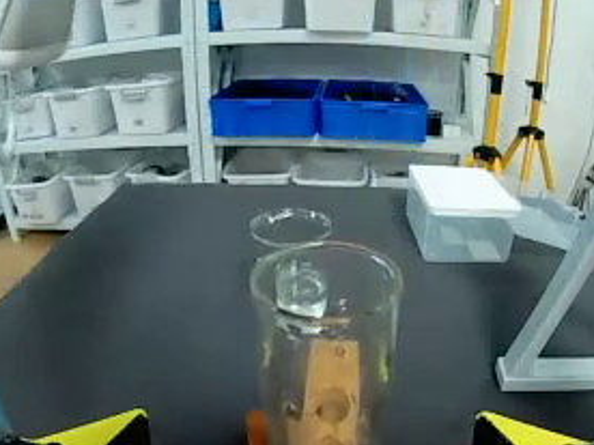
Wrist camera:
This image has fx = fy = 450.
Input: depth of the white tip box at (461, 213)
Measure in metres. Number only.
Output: 0.437
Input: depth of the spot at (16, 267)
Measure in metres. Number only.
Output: 1.927
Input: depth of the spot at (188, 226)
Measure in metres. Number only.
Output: 0.554
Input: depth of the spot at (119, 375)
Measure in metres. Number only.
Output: 0.319
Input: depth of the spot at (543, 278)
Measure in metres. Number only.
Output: 0.429
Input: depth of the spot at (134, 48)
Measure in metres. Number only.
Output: 1.704
